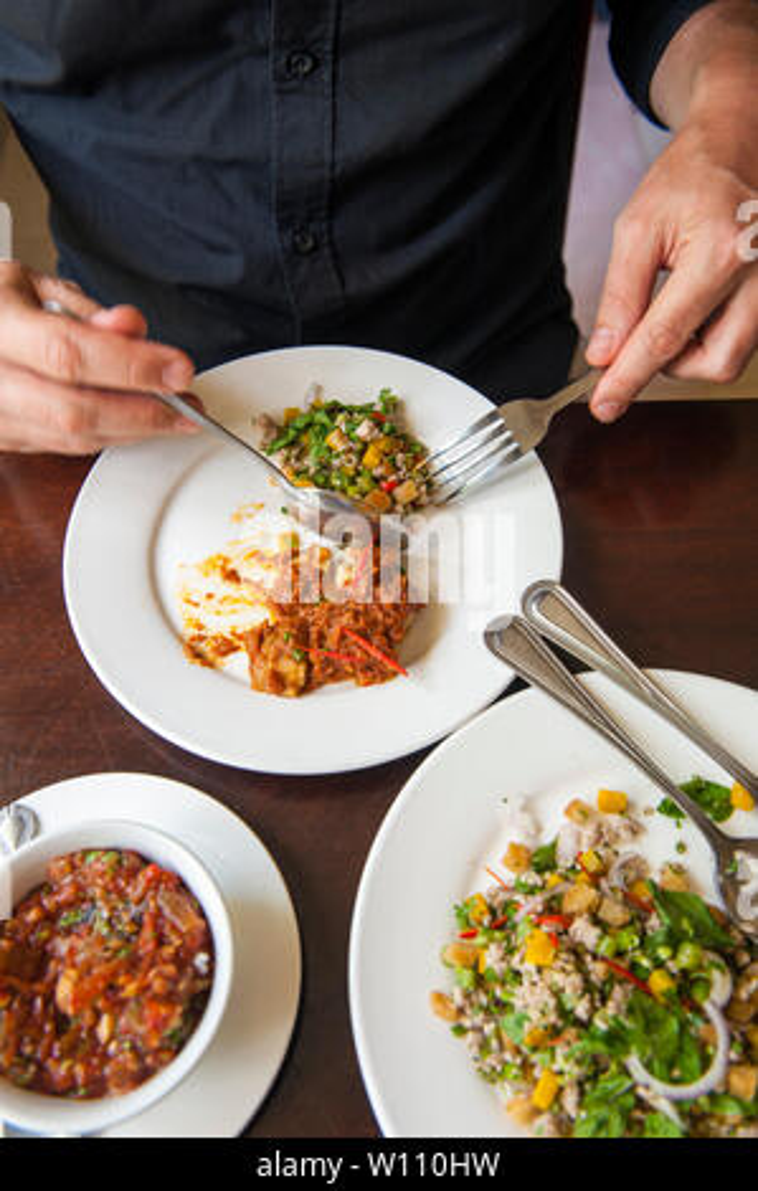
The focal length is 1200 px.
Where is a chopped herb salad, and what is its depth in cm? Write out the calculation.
Pixel: (351, 452)
Endpoints: (257, 419), (427, 477)
Apparent size = sqrt((427 - 257)^2 + (477 - 419)^2) = 180 px
True size ≈ 10.7 cm
Depth = focal length * true size / apparent size = 1200 * 10.7 / 180 = 71.3 cm
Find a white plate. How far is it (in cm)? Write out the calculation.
Pixel: (196, 520)
Endpoints: (69, 591), (561, 551)
Apparent size = sqrt((561 - 69)^2 + (591 - 551)^2) = 494 px
True size ≈ 27.0 cm
Depth = focal length * true size / apparent size = 1200 * 27.0 / 494 = 65.6 cm
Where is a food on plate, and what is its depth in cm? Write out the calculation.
Pixel: (300, 614)
Endpoints: (181, 606), (411, 619)
Apparent size = sqrt((411 - 181)^2 + (619 - 606)^2) = 230 px
True size ≈ 12.6 cm
Depth = focal length * true size / apparent size = 1200 * 12.6 / 230 = 65.7 cm
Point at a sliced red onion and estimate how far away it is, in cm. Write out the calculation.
Pixel: (706, 1078)
Endpoints: (652, 1090), (728, 1040)
Apparent size = sqrt((728 - 652)^2 + (1090 - 1040)^2) = 91 px
True size ≈ 3.9 cm
Depth = focal length * true size / apparent size = 1200 * 3.9 / 91 = 51.4 cm
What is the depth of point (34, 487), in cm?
72.2
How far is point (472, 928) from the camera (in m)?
0.554
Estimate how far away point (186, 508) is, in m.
0.699
